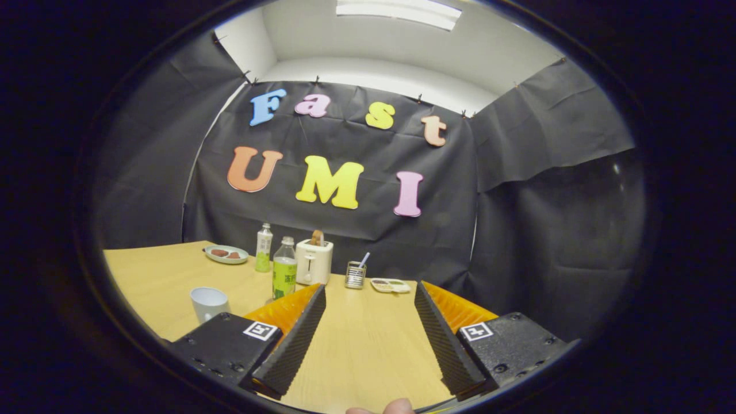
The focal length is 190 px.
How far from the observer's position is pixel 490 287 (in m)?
0.700

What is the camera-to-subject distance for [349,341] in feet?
0.950

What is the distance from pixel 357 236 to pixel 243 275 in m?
0.568

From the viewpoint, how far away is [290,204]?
2.829ft

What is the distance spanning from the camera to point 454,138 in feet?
3.356

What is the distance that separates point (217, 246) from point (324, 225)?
0.566 metres

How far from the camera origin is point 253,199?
0.822 metres

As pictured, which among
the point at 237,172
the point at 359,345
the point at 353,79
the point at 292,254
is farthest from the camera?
the point at 353,79

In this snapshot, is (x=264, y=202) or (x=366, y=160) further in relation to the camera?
(x=366, y=160)

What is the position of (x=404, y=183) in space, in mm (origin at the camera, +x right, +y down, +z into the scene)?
(166, -168, 966)

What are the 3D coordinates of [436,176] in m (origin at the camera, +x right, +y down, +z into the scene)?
(0.353, -0.217, 0.977)

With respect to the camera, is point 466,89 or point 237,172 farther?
point 466,89

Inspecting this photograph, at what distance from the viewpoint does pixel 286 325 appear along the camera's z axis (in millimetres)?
78

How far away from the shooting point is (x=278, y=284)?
0.374m

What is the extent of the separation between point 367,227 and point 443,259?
458 mm

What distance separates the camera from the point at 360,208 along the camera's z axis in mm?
922

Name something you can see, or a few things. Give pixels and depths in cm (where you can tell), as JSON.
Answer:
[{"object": "small mesh holder", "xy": [355, 275]}, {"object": "clear bottle", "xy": [284, 268]}, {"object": "small dish", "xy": [390, 284], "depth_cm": 66.8}, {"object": "white toaster", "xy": [314, 261], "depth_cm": 58.6}, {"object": "white cup", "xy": [208, 303]}, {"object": "wooden table", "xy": [368, 339], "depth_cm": 30.7}]

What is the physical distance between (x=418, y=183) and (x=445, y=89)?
3.521 feet
